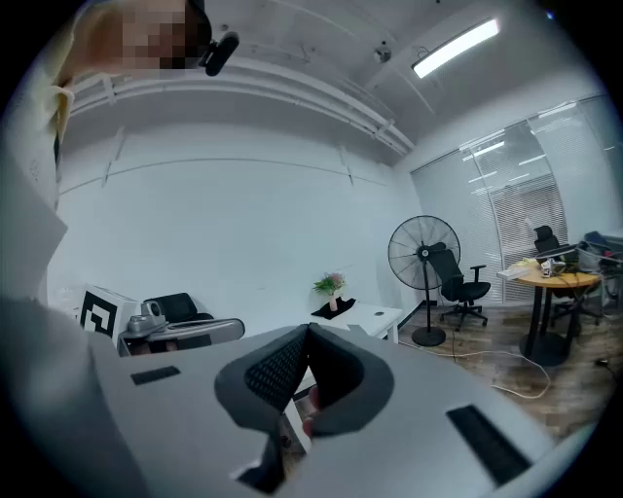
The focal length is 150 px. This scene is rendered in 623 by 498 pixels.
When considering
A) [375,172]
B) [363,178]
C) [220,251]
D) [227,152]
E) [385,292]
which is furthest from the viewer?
[375,172]

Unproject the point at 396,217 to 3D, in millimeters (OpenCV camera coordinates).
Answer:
(1340, -539, 2078)

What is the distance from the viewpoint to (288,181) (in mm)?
1245

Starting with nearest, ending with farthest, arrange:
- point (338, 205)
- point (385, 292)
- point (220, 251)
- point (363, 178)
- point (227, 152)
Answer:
point (220, 251) → point (227, 152) → point (338, 205) → point (385, 292) → point (363, 178)

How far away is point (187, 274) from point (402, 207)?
295.4 centimetres

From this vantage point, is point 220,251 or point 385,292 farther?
point 385,292

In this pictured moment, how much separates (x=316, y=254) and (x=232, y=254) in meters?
0.674

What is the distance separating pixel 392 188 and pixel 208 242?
2.687m

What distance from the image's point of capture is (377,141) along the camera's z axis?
237.4 centimetres

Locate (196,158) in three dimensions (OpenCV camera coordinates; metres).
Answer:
(-0.904, -0.741, 0.867)

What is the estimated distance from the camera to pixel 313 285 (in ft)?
3.937

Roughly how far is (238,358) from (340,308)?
1176 mm

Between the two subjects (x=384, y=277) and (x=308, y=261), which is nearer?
(x=308, y=261)

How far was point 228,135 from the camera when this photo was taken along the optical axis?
1.017m

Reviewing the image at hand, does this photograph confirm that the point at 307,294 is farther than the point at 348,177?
No

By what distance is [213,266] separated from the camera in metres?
0.866

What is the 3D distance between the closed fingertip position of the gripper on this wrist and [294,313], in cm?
106.9

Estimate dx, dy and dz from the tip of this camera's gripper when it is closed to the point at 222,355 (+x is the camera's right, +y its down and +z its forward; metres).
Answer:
(-0.034, -0.005, -0.053)

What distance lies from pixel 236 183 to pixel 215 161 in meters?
0.268

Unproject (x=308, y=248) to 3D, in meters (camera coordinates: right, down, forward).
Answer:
(-0.024, -0.027, 1.231)

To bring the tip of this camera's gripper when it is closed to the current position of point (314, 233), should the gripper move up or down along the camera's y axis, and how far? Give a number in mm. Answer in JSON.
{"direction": "up", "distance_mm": 210}

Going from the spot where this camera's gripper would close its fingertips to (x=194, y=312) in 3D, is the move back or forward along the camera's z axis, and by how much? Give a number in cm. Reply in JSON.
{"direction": "forward", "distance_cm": 58.4}

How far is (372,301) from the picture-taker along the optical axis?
1.512 meters

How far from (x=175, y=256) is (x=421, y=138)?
3.510 m

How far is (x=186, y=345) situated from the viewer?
0.324 ft

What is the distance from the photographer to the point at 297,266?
3.800 feet

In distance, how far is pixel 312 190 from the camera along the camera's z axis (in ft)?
4.460
